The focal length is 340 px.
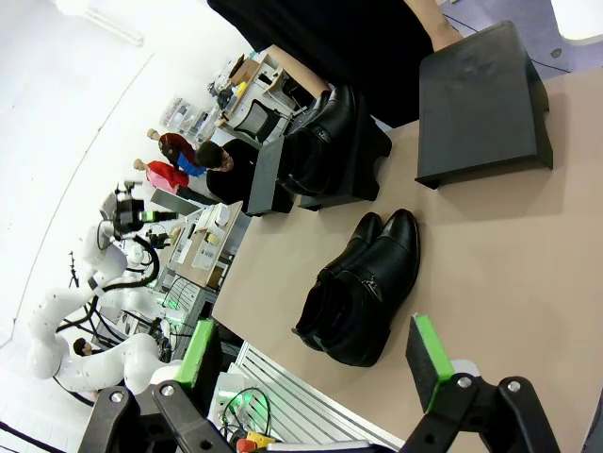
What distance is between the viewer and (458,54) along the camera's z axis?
48.0 centimetres

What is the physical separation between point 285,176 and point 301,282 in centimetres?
24.8

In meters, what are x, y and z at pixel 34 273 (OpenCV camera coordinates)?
(-3.630, 0.538, 3.589)

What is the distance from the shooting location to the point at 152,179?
15.507ft

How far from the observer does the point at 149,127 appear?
4738mm

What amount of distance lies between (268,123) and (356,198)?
3799 mm

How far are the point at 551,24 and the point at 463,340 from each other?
215.8 cm

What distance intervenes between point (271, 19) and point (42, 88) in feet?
16.483

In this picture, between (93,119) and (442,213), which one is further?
(93,119)

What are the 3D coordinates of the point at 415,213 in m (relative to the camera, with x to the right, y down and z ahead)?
(0.201, -0.035, 0.587)

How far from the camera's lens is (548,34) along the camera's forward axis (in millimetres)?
1384

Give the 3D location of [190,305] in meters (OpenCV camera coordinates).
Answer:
(-0.708, 0.455, 2.056)

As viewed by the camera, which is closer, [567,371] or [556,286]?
[567,371]

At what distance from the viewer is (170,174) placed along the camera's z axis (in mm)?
4547

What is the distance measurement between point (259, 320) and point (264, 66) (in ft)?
14.931

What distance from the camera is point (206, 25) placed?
14.340 ft

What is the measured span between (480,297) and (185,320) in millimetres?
1923

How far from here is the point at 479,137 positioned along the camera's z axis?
1.419 ft

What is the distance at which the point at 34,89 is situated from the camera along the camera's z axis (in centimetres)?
357.0

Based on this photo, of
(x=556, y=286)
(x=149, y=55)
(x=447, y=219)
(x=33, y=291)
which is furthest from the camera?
(x=149, y=55)

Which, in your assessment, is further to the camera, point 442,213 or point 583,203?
point 442,213

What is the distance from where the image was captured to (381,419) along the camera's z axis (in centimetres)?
43.8

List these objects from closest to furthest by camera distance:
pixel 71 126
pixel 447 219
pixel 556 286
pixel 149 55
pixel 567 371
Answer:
1. pixel 567 371
2. pixel 556 286
3. pixel 447 219
4. pixel 71 126
5. pixel 149 55
